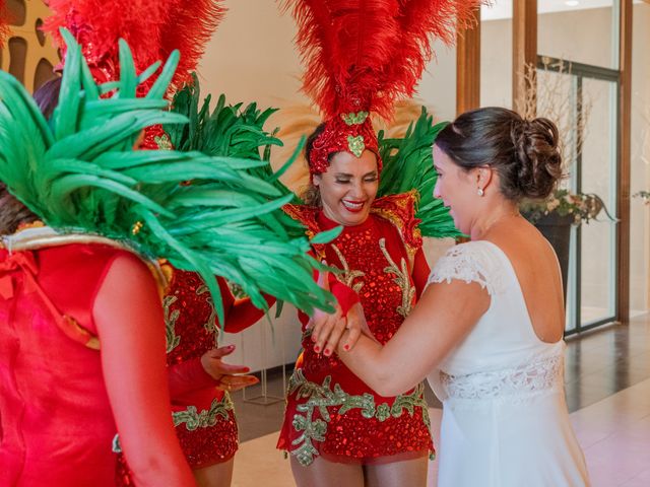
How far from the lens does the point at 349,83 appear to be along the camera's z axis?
104 inches

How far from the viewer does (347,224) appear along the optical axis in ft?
8.52

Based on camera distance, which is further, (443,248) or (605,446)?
(443,248)

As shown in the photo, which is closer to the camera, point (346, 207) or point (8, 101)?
point (8, 101)

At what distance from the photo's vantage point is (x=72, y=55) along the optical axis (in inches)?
52.9

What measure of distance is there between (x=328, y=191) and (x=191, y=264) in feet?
3.83

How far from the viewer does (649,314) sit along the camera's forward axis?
10562 mm

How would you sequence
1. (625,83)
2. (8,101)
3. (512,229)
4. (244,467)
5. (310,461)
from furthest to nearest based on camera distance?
(625,83) > (244,467) > (310,461) > (512,229) > (8,101)

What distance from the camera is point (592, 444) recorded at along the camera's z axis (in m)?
4.88

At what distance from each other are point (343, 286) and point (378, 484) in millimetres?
762

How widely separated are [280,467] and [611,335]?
551 centimetres

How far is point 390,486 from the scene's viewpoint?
96.3 inches

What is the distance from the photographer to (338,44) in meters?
2.61

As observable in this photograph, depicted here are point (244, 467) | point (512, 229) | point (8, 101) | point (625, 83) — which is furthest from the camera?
point (625, 83)

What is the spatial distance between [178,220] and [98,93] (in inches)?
9.4

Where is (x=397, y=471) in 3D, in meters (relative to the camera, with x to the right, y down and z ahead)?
(0.20, 0.63, 2.45)

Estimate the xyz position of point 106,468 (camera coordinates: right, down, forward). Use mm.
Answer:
(-363, 373, 1470)

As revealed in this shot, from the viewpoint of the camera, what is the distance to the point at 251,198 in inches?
56.9

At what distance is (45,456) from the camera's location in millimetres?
1422

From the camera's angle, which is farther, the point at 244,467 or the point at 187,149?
the point at 244,467

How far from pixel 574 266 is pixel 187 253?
8.25 m

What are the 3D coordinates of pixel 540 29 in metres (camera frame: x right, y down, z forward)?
(2.11, -2.09, 8.69)

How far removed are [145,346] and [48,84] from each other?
1.52ft
